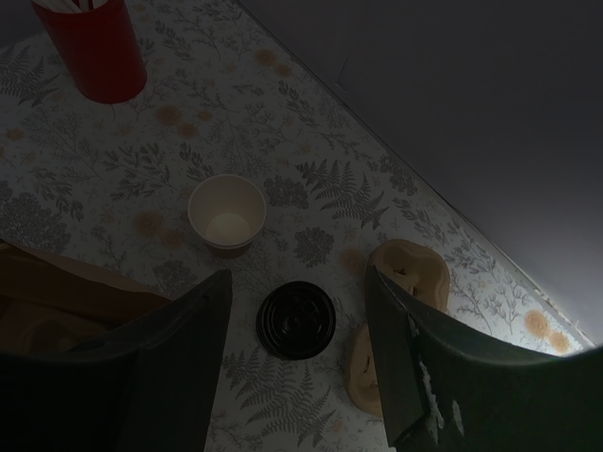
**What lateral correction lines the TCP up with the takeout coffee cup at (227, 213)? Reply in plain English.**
About 10.1 cm left.

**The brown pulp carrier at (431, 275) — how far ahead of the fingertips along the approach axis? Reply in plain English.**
Approx. 19.0 cm.

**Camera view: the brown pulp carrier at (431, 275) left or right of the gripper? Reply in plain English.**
right

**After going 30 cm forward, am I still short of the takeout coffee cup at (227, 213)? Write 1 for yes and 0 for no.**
0

